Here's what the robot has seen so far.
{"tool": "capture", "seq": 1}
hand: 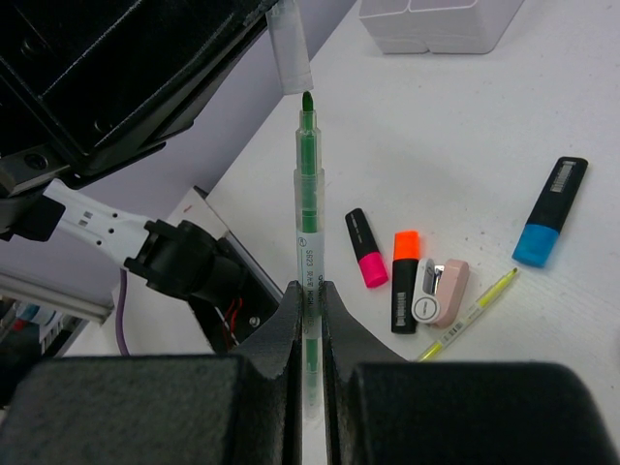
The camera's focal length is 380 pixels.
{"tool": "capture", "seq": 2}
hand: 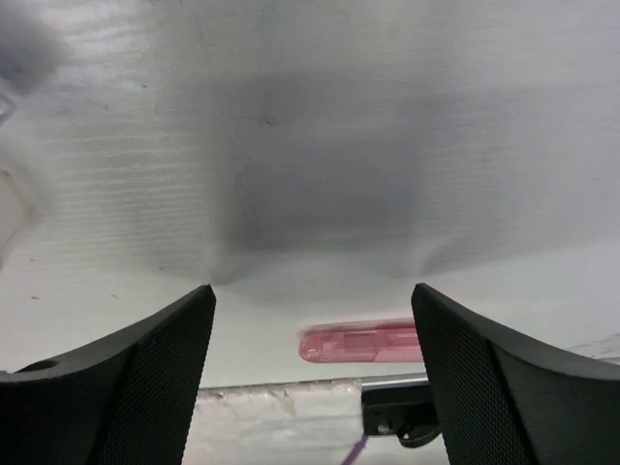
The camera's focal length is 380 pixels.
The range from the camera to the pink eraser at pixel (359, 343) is 18cm.
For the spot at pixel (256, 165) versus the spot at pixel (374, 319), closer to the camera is the spot at pixel (256, 165).
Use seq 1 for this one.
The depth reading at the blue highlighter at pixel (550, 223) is 32cm.
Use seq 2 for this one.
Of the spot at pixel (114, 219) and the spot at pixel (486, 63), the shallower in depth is the spot at pixel (486, 63).
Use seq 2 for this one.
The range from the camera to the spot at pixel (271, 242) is 14cm.
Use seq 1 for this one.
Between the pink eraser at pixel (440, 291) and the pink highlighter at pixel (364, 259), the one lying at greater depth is the pink highlighter.
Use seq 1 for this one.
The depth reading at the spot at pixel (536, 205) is 33cm.
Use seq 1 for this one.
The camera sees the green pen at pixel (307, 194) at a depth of 13cm.
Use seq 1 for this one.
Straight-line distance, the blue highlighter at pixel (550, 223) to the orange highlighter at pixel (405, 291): 14cm.
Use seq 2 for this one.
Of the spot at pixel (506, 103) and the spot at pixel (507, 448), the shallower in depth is the spot at pixel (507, 448).
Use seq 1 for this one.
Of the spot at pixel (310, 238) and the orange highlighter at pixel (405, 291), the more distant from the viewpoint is the orange highlighter at pixel (405, 291).
